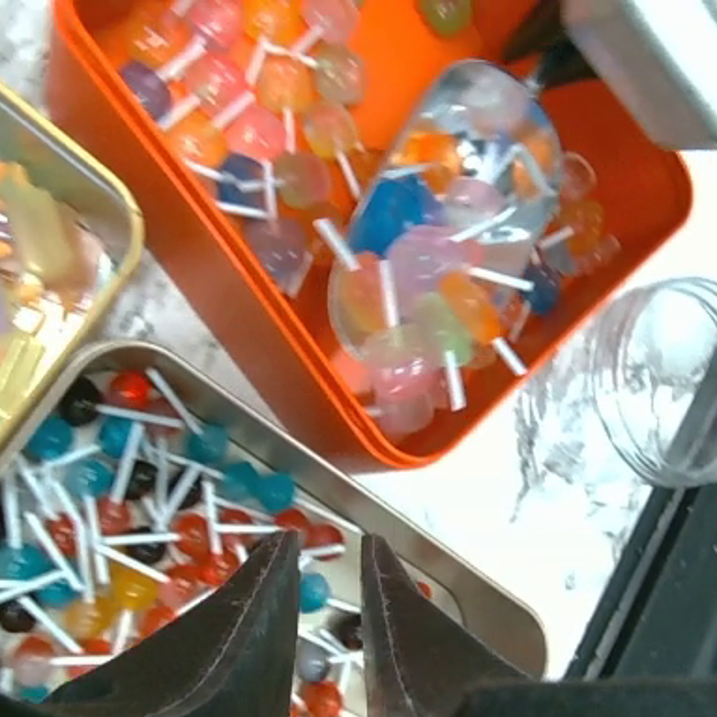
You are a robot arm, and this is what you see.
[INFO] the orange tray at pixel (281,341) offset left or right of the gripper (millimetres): 16 left
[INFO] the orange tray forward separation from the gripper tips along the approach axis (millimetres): 93
